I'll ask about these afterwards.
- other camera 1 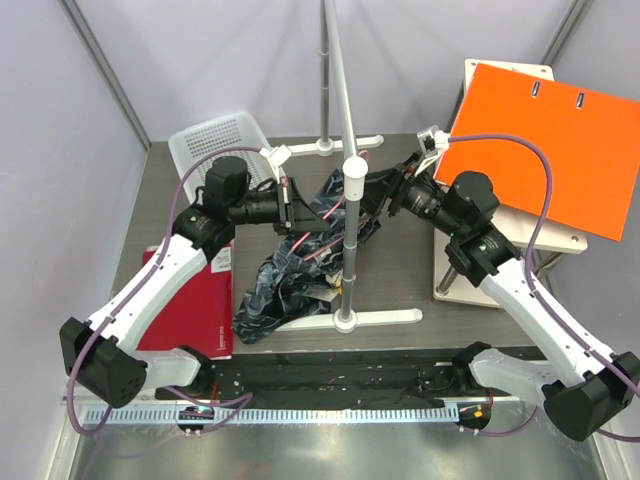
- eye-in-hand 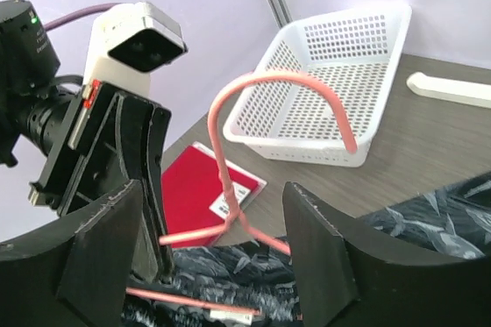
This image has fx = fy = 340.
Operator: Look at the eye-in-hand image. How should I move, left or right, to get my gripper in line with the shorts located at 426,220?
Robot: right
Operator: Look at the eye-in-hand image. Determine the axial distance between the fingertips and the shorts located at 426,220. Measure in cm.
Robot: 10.2cm
